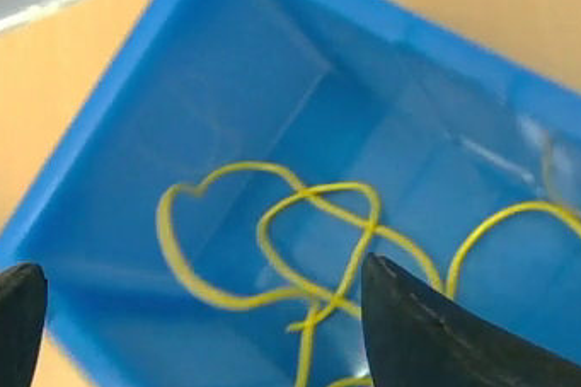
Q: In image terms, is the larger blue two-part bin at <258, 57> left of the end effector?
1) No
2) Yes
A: 1) No
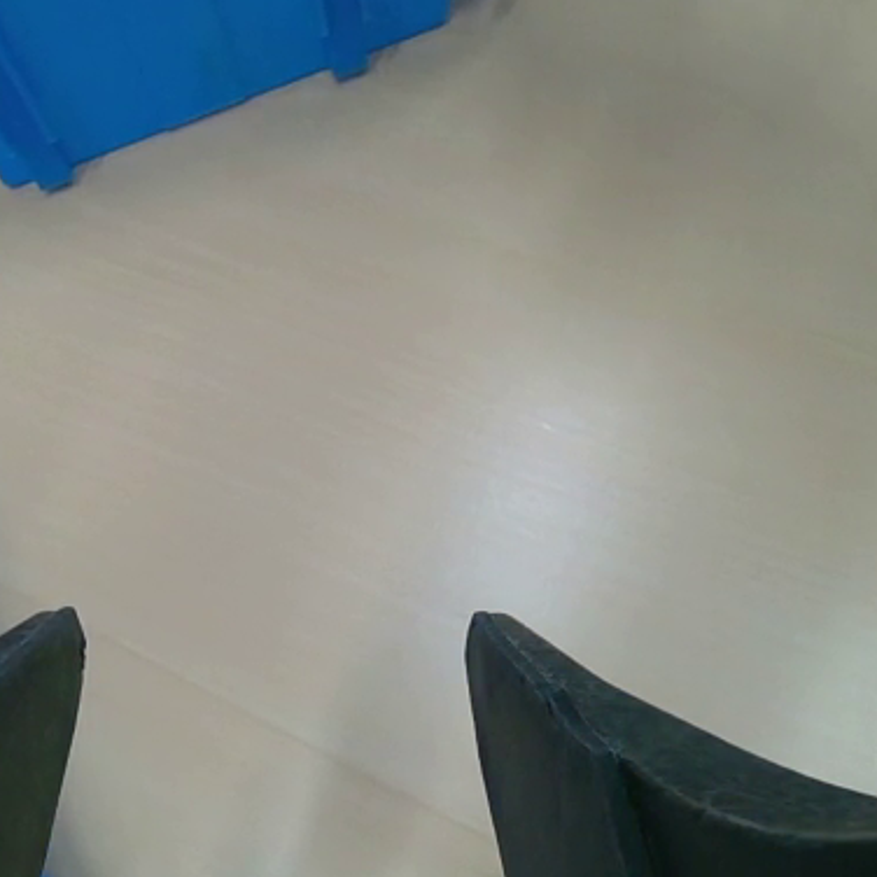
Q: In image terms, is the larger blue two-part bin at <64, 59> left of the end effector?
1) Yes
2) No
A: 1) Yes
